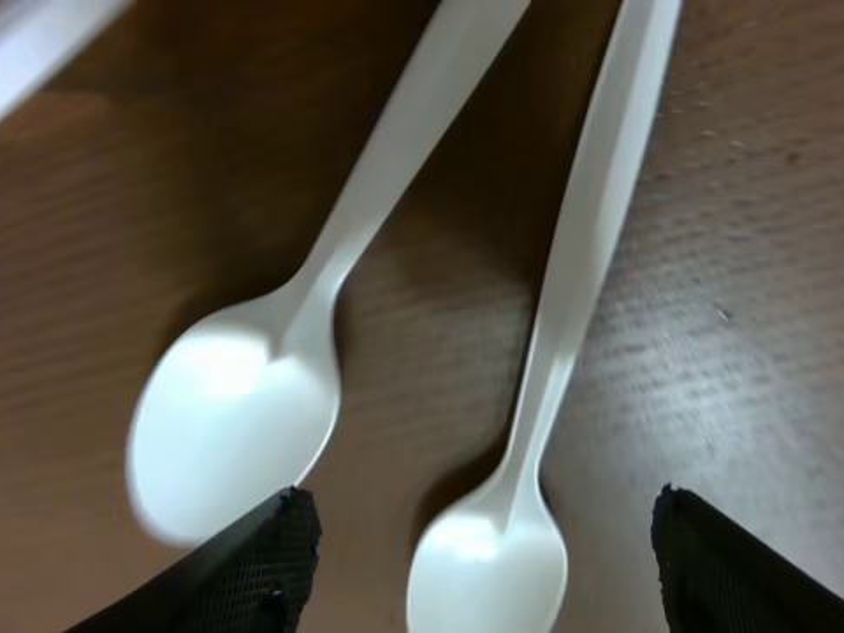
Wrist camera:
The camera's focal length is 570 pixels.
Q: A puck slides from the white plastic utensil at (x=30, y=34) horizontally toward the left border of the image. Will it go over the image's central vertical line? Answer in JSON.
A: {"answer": "no"}
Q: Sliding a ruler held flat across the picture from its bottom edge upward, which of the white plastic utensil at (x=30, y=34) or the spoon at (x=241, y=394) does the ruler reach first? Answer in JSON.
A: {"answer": "the spoon"}
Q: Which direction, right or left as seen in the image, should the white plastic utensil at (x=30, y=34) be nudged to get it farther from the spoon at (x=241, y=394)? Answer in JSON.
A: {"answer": "left"}
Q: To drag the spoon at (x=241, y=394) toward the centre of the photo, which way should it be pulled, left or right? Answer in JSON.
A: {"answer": "right"}
